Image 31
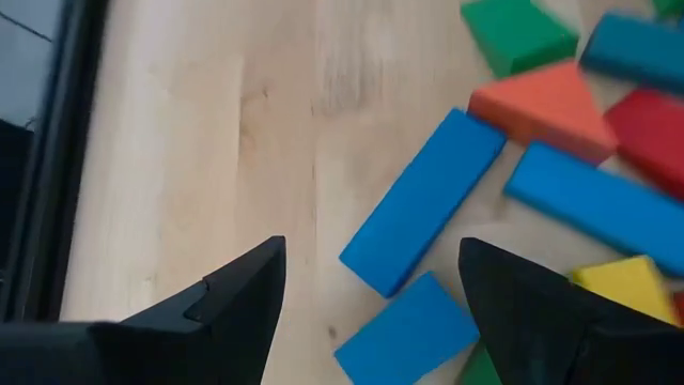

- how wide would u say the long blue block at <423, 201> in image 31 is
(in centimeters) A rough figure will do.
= 3
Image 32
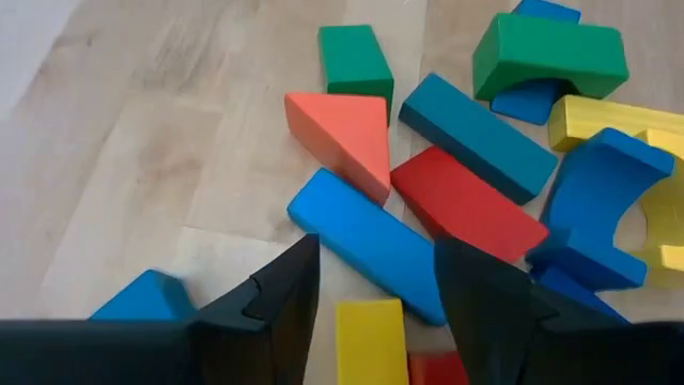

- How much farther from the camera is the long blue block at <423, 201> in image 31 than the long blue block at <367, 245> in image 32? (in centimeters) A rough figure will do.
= 2
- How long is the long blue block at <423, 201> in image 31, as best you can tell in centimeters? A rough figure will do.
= 9
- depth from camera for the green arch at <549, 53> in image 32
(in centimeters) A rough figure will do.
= 16
